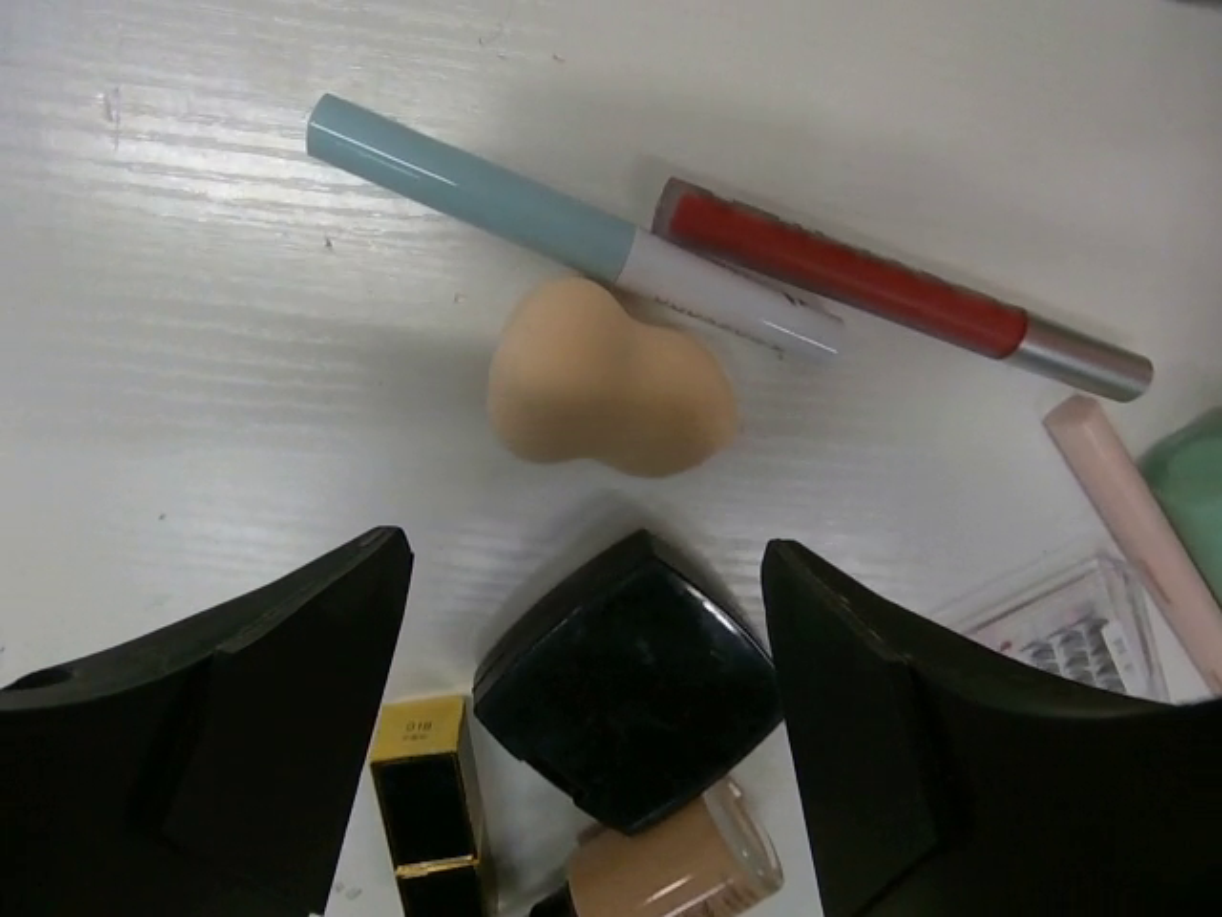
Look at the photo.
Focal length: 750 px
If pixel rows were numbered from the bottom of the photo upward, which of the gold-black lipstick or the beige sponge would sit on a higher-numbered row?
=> The beige sponge
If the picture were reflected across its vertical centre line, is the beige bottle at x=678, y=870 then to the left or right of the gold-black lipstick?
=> Left
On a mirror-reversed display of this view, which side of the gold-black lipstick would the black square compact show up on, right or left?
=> Left
